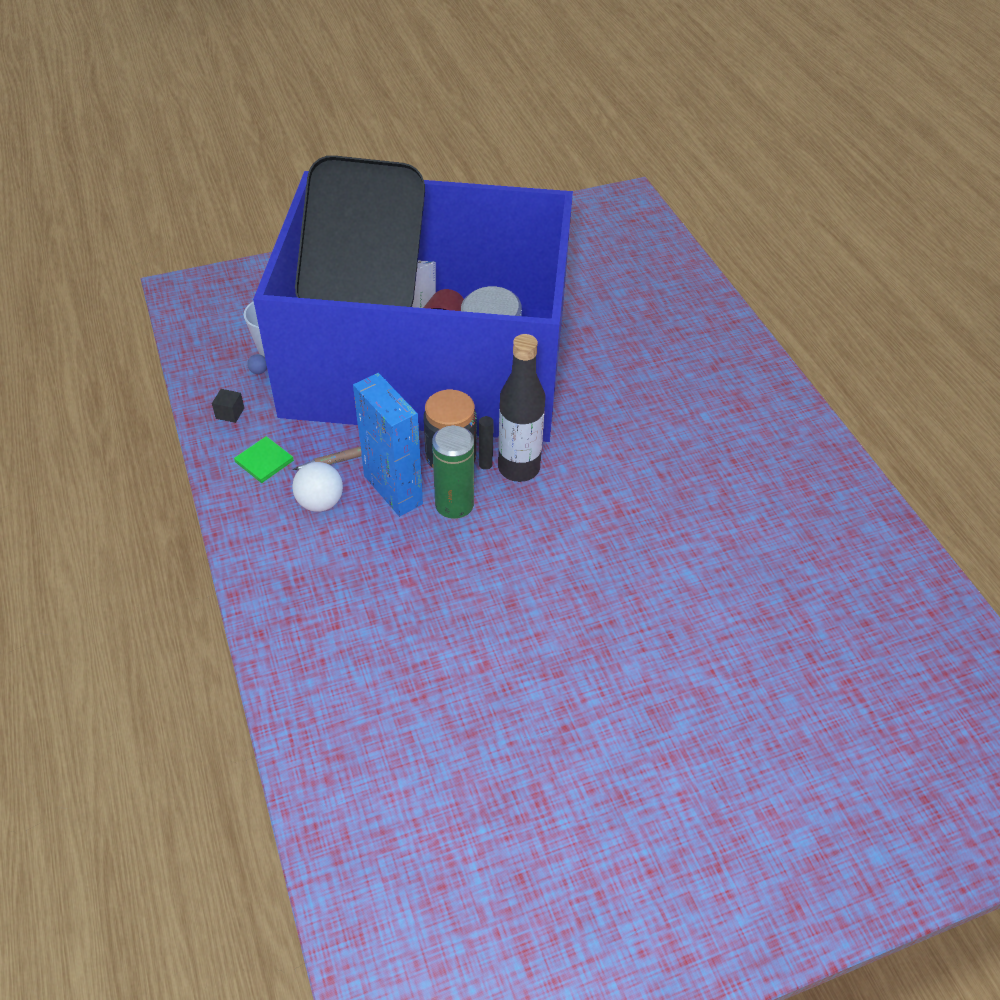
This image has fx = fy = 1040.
Input: Camera distance of the box located at <389, 443> (feet)? Format: JSON
Output: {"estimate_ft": 4.3}
Input: How far do you reckon the can located at <453, 471> is from the tray located at <360, 231> (feet)? Format: JSON
Output: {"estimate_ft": 1.2}
Input: Please tell me whether the cube located at <228, 405> or the spot at pixel <94, 97> is farther from the camera. Format: JSON
Output: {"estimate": "spot at pixel <94, 97>"}
Input: How far away from the viewer does the tray located at <360, 231> sit (feet)? Format: JSON
Output: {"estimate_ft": 4.7}
Input: Estimate the distance from the camera to the spot at pixel <809, 549>. (in feet) Format: JSON
Output: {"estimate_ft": 4.6}
